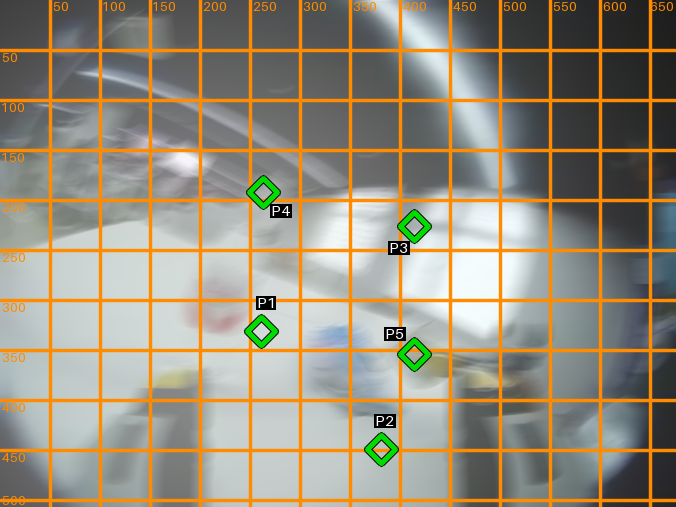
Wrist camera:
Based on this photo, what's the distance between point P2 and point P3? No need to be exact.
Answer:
11 ft
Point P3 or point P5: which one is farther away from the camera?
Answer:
Point P3
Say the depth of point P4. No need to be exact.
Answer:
18 ft
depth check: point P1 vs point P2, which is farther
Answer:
Point P1
